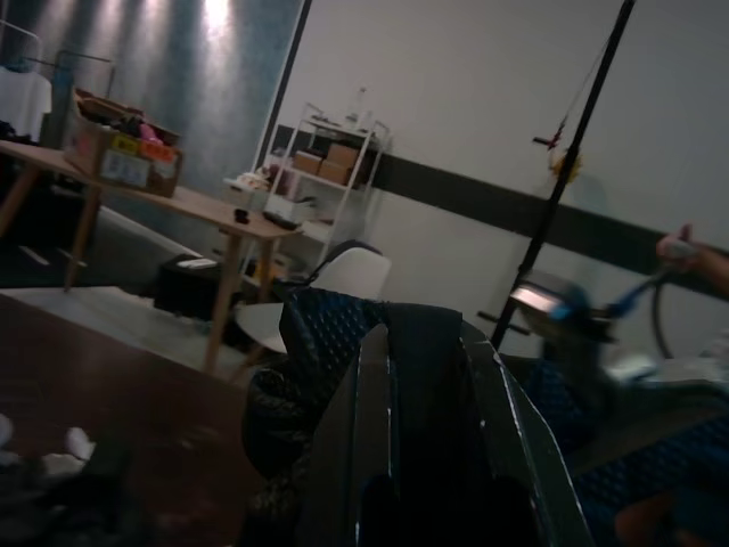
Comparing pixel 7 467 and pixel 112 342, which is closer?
pixel 7 467

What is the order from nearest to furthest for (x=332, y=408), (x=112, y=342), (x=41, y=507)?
1. (x=332, y=408)
2. (x=41, y=507)
3. (x=112, y=342)

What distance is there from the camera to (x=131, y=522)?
0.248 meters

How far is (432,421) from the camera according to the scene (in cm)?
8.6

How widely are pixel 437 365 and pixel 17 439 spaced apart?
0.374 metres

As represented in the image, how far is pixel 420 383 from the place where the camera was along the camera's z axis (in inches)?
3.62

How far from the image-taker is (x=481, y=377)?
0.085m

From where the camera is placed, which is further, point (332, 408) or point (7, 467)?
point (7, 467)

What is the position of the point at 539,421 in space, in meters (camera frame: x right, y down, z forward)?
(0.027, 0.025, 0.075)

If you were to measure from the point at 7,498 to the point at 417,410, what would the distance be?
10.78 inches

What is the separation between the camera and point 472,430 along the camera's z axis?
0.076 metres

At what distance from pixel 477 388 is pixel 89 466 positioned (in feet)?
0.841

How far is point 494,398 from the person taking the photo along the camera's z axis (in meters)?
0.079

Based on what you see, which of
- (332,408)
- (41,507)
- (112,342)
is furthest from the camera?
(112,342)

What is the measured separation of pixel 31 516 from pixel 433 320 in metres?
0.250

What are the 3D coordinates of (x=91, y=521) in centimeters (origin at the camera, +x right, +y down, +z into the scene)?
(-14.6, 13.2, 23.9)

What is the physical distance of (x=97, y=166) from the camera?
1.498 metres

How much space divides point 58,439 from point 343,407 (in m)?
0.372

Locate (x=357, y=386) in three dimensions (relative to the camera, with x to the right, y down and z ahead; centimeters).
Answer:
(-0.2, 2.0, 8.0)

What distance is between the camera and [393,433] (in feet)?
0.225

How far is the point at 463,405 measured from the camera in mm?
85
